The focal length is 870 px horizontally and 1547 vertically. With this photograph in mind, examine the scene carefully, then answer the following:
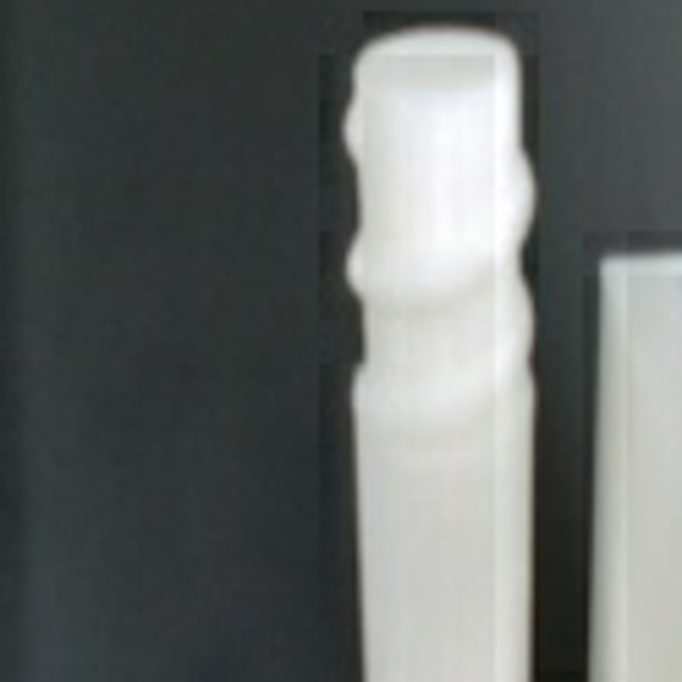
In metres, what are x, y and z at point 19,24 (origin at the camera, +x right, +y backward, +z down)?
(-0.056, -0.159, -0.031)

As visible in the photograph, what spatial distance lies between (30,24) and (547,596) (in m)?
0.107

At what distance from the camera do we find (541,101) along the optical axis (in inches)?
5.90

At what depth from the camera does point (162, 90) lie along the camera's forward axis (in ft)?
0.513

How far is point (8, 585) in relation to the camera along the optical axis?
6.28 inches

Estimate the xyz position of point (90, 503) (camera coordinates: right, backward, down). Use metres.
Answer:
(-0.044, -0.158, 0.016)

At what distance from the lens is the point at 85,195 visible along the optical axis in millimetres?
158

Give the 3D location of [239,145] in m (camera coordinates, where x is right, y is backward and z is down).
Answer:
(-0.018, -0.155, -0.019)

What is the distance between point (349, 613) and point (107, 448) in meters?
0.046

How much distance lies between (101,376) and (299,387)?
3.5 centimetres

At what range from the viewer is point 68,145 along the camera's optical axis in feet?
0.519

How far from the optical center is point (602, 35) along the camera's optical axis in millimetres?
149

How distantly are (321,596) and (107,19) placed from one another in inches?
2.70

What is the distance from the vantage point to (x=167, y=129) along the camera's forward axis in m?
0.156

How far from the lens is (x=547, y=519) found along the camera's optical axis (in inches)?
5.89

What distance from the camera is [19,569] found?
15.9 cm
